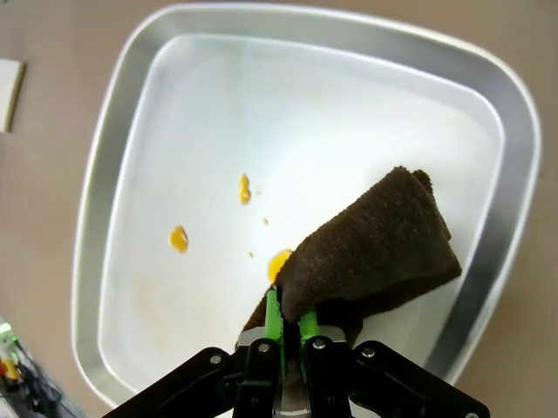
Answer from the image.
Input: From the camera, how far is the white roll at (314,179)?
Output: This photo doesn't show any white roll.
Input: Taking 100 millimeters as the threshold, is the orange spots at (179,237) beyond it from the camera? Return a boolean.
Output: True
Input: Say the depth of the tray at (108,173).
Output: 238 millimeters.
